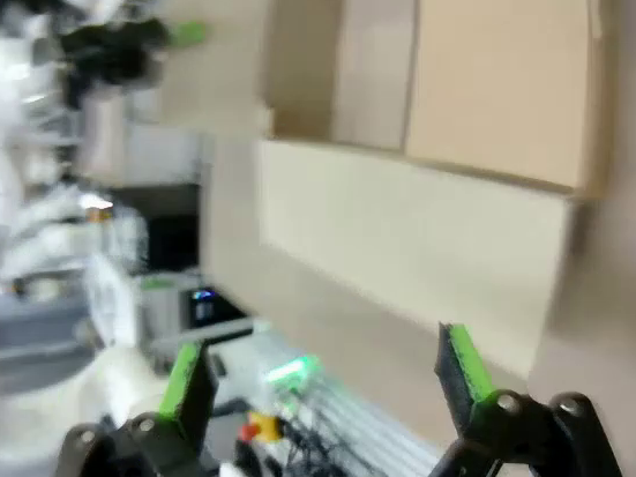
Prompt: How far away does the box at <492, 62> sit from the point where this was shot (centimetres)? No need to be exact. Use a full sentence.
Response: The box at <492, 62> sits 24 cm from the camera.

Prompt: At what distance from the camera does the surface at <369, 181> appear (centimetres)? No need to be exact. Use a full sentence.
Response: The surface at <369, 181> lies at roughly 35 cm from the camera.

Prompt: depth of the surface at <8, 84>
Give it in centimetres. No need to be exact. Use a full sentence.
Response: In camera coordinates, the surface at <8, 84> has a depth of 34 cm.

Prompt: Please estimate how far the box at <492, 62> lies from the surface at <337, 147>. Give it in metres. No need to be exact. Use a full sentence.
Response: Measured in 3D, the distance from the box at <492, 62> to the surface at <337, 147> is 0.18 m.

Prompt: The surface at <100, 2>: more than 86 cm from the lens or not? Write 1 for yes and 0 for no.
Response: 1

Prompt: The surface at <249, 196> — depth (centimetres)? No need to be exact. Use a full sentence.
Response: The estimated depth of the surface at <249, 196> from the camera is 70 cm.

